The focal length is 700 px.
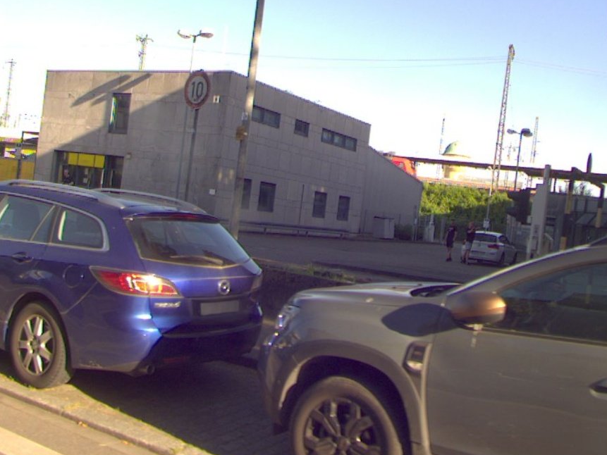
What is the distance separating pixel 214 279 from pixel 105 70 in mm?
31255

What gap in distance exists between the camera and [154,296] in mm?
4935

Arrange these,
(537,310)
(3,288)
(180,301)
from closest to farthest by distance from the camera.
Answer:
1. (537,310)
2. (180,301)
3. (3,288)

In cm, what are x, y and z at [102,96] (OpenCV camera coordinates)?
(-987, -620, 3429)

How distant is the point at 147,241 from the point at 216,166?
25.3 metres

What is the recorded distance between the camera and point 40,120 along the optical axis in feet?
120

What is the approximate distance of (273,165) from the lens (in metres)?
33.4

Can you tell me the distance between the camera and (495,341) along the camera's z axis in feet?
11.2

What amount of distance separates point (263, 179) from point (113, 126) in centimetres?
789

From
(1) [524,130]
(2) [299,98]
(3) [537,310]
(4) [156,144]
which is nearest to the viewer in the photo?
(3) [537,310]

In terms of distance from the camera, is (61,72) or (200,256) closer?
(200,256)

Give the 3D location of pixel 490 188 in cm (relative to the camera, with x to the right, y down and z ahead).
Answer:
(2008, -406, 7417)

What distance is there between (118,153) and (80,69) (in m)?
5.65

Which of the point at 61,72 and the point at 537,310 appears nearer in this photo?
the point at 537,310

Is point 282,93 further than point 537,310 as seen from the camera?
Yes

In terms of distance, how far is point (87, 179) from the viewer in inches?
1370

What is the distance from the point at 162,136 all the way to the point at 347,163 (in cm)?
1159

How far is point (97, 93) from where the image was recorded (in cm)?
3452

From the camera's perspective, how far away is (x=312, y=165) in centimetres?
3626

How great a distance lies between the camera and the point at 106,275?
4980 millimetres

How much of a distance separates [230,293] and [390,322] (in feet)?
6.55

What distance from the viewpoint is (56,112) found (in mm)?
36119

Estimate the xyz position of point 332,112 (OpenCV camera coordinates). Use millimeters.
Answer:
(1554, -5985, 37336)
